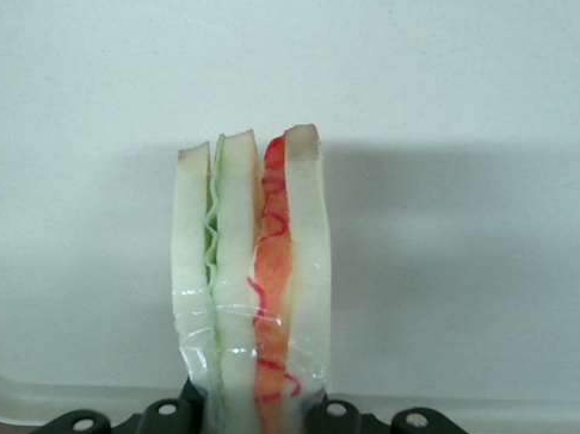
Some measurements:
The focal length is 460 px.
hand lateral shift for the tray at column 481, row 75: right by 3.6 inches
viewer distance to the tray at column 481, row 75: 7.8 inches
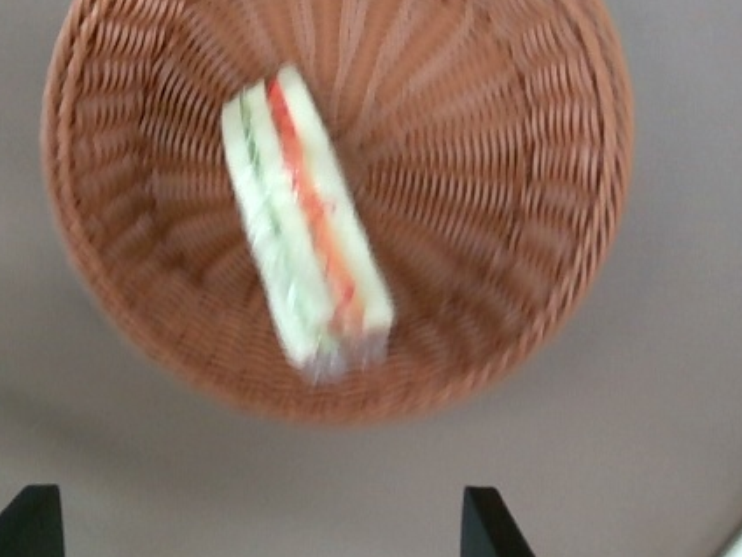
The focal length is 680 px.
hand lateral shift for the basket at column 447, row 34: right by 3.2 inches
viewer distance to the basket at column 447, row 34: 13.9 inches
